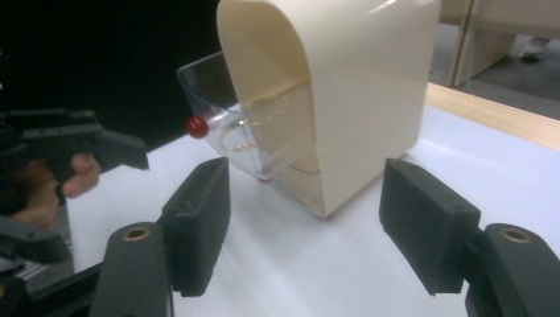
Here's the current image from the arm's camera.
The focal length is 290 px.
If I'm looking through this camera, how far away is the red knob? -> ~222mm
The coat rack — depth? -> I don't see a coat rack.
